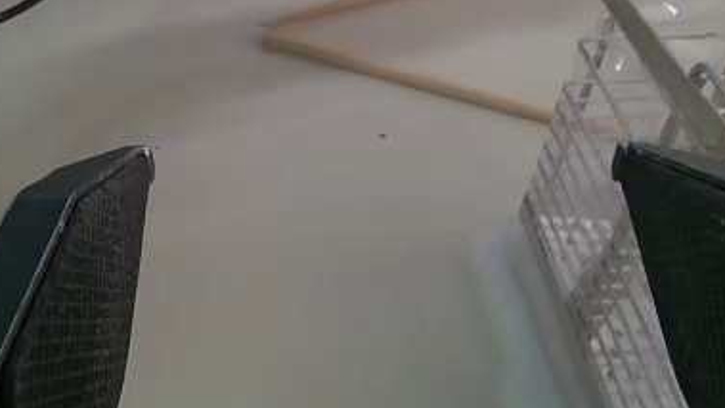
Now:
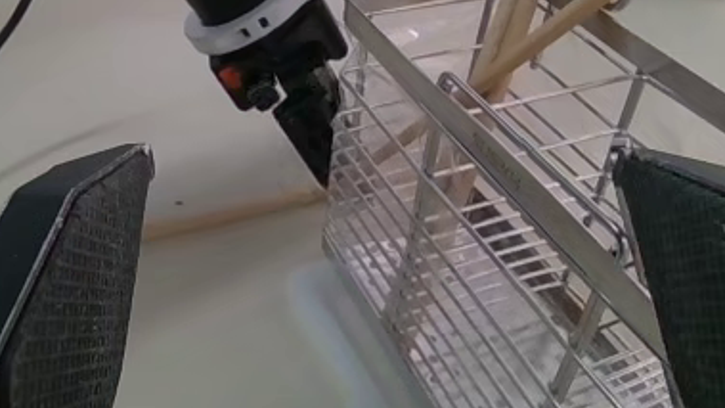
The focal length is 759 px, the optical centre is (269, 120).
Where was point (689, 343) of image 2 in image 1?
on the gripper
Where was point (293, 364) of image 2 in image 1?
[464, 319]
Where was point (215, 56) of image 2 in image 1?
moved
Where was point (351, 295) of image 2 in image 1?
[538, 266]
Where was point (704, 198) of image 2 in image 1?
on the gripper
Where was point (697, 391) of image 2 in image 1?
on the gripper
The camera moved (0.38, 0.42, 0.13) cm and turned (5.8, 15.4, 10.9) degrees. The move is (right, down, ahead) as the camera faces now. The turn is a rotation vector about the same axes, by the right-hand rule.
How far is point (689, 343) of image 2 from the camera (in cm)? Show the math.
Same point in image 1: it moves with the camera, so can't triangulate
Estimated depth ≈ 8.2 cm
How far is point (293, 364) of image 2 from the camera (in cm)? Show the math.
Same point in image 1: (464, 319)
Lens distortion: small
With the camera's turn undone = (464, 319) rotated by (-5.8, -15.4, -10.9) degrees = (300, 373)
Shift in y = 373 - 364 = 9 px, too small to triangulate
Estimated depth ≈ 32.5 cm
